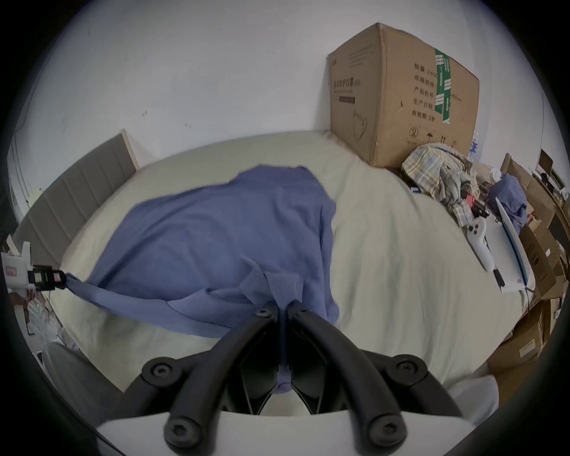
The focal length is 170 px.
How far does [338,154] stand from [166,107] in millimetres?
1131

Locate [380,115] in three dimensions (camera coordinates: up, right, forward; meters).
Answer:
(0.342, 0.287, 0.380)

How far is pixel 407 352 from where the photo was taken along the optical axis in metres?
0.14

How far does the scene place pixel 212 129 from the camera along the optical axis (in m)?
0.91

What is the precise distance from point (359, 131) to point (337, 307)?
2.038ft

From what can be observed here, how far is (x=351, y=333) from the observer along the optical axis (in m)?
0.17

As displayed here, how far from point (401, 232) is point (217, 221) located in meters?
0.37

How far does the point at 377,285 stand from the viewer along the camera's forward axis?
21.6 cm

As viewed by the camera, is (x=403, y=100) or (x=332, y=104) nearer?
(x=403, y=100)

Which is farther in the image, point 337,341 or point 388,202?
point 388,202

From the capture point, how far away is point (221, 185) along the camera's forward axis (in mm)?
437

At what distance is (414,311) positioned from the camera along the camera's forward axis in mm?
174

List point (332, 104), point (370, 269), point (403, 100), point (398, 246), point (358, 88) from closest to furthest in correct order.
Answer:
1. point (370, 269)
2. point (398, 246)
3. point (403, 100)
4. point (358, 88)
5. point (332, 104)

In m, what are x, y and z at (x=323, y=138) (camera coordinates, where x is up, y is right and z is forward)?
(0.448, 0.193, 0.754)

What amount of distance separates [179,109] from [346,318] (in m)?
1.31

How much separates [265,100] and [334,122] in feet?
1.39

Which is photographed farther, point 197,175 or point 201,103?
point 201,103

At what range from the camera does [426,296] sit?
18.5 cm

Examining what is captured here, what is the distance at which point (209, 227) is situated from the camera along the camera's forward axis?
30.7 cm

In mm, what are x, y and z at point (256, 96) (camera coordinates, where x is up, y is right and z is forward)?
(779, -166, 788)

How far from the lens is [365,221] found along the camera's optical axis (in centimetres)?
30.9

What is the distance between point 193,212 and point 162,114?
3.464 feet

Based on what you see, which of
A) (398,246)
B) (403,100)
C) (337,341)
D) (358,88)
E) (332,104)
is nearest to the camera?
(337,341)
